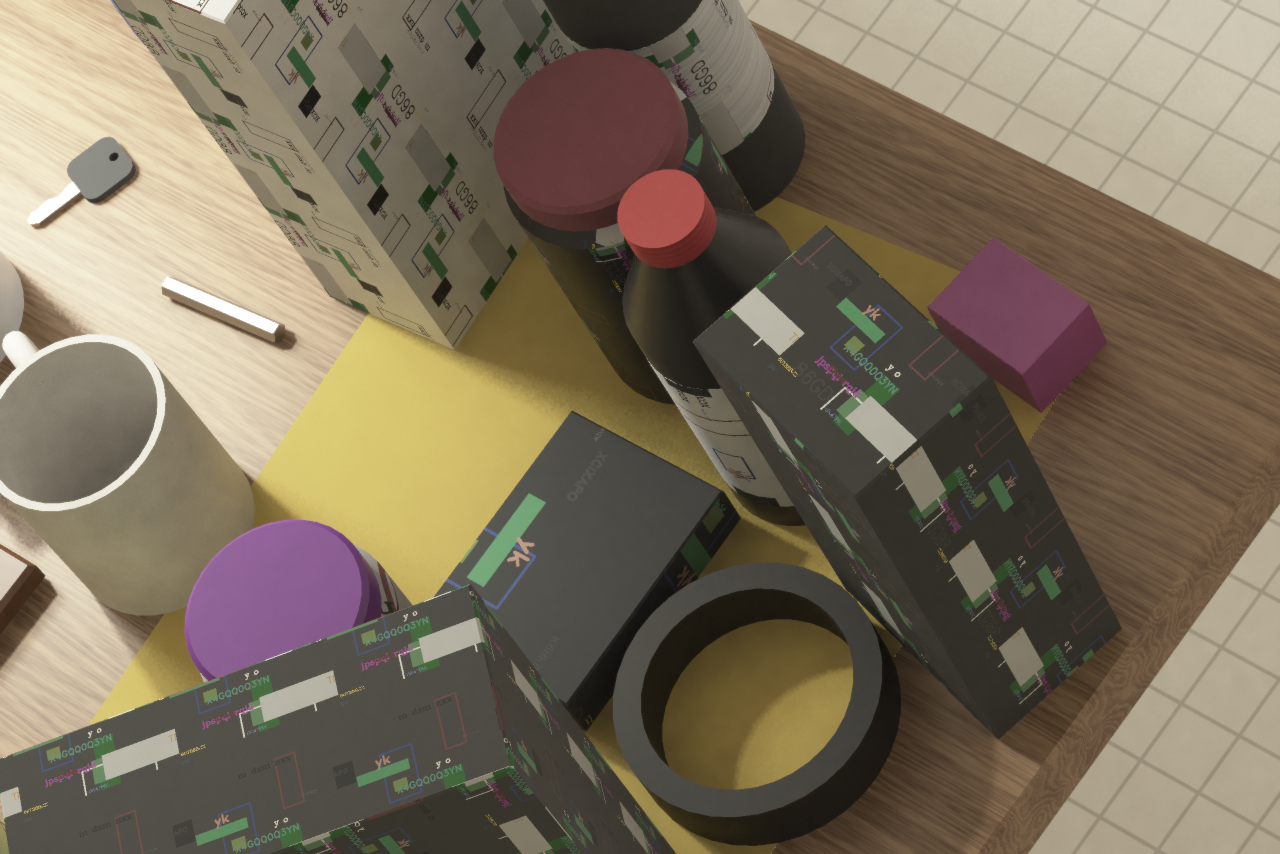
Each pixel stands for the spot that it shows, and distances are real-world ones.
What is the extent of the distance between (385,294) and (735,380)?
0.278 metres

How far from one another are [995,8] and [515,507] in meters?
1.258

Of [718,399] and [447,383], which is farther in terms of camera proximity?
[447,383]

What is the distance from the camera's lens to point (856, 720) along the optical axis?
5.216ft

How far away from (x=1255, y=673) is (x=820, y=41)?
0.532 metres

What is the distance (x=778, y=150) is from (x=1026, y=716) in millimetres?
247

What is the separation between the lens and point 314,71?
5.296ft

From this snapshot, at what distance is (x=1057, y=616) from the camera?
1.570 metres

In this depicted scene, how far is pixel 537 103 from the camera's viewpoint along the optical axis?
63.61 inches

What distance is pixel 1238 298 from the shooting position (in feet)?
5.418

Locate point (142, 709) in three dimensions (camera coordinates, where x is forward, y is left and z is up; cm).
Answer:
(144.5, 15.2, -8.7)

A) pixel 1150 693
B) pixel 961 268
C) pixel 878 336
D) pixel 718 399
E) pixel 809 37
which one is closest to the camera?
pixel 878 336

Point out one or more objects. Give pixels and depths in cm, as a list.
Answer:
- block (1018, 324): 164.1 cm
- key (90, 178): 183.8 cm

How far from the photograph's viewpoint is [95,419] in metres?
1.739

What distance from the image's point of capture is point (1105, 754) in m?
2.607

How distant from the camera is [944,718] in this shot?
1608mm

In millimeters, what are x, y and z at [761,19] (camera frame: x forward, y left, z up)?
(2927, -75, 253)

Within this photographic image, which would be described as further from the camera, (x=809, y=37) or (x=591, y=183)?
(x=809, y=37)
